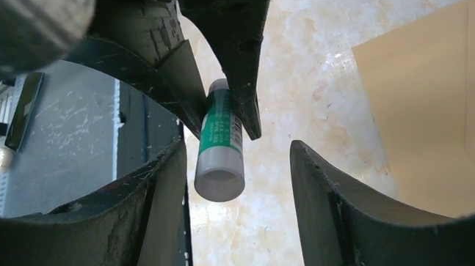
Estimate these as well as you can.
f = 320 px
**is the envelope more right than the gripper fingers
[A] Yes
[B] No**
A

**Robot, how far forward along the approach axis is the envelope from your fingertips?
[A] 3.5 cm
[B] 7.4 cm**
B

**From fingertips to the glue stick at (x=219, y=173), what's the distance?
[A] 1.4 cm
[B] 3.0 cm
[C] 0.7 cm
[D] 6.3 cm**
B

